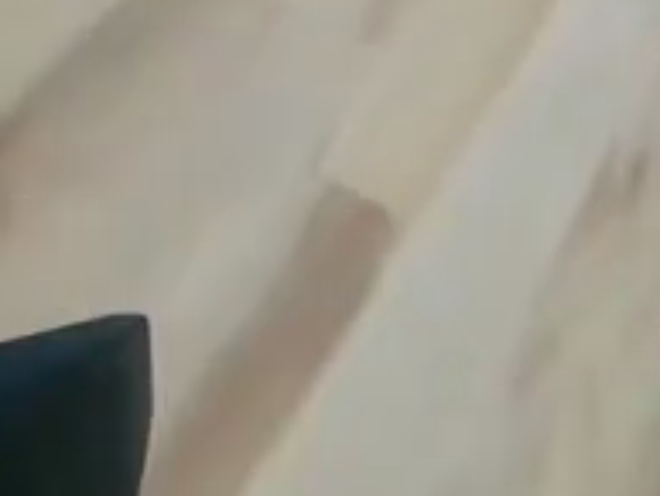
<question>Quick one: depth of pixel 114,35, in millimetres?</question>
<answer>393 mm or so.</answer>
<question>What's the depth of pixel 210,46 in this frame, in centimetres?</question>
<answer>Somewhere near 39.7 cm.</answer>
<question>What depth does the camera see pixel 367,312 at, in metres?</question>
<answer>Roughly 0.346 m from the viewpoint.</answer>
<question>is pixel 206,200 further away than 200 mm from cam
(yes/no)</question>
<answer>yes</answer>
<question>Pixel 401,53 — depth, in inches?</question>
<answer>Maybe 16.1 in.</answer>
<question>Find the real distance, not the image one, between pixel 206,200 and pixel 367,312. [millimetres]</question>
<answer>~64 mm</answer>
